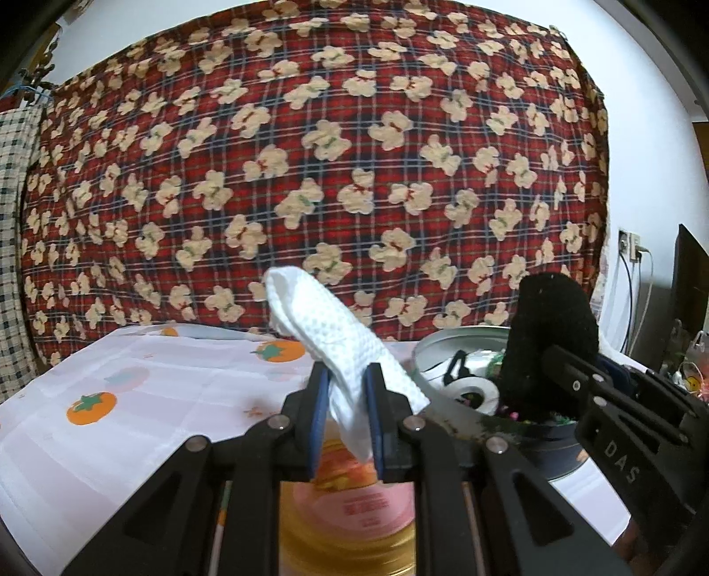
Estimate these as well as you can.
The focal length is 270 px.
Input: Which of these is closer to the viewer: point [312, 441] or point [166, 271]?
Output: I'd say point [312, 441].
Input: Tell me how far into the scene point [557, 231] sits, measured from the camera. Give it in cm.
Output: Approximately 46.2 cm.
Input: what is distance between point [509, 379] and point [203, 228]
Give it in cm.
Output: My estimate is 47.2 cm.
Input: Is the gap between the camera and point [203, 228] smaller than 20 cm?
Output: no
Input: How far off is point [572, 334] from whoever took this picture? Give it in cm.
Output: Roughly 12.2 cm.
Input: How far away does point [509, 379] sit from the point where this was shot? Give it in cm.
Output: Point [509, 379] sits about 14.1 cm away.
Input: Is point [371, 518] less than 6 cm away from where the picture was taken?
Output: no
Input: How far do you reckon point [312, 441] is from point [371, 518]? Give it in cm.
Output: Looks like 8.7 cm.
